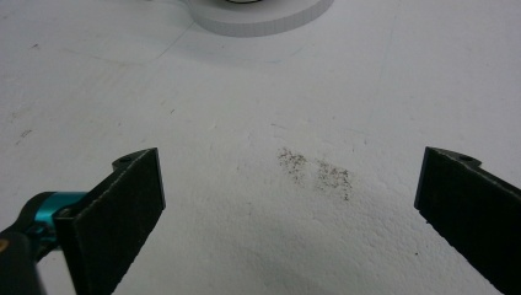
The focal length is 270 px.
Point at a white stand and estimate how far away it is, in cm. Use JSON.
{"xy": [264, 17], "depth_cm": 25.5}
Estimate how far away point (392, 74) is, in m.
0.212
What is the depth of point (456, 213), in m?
0.079
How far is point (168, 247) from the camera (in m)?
0.154
